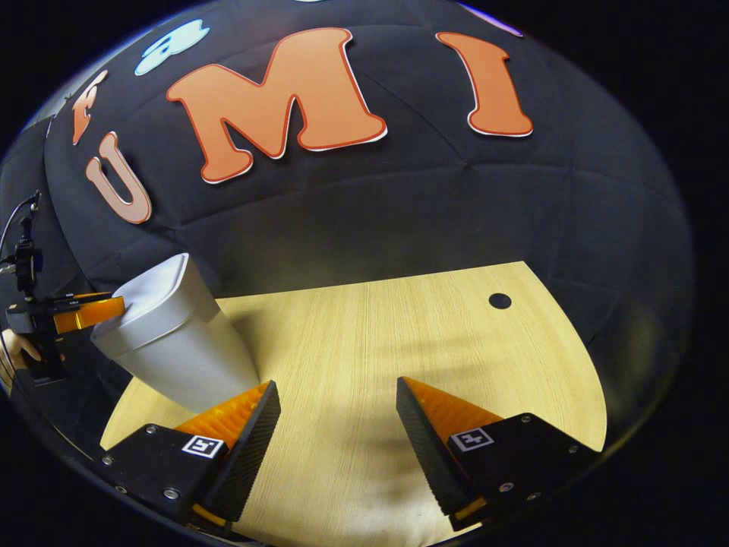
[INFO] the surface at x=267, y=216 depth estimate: 17.7 inches.
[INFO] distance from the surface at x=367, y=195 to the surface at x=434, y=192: 5.0 inches.
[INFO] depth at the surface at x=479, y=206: 17.4 inches.
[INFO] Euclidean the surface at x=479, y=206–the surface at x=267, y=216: 16.9 inches.
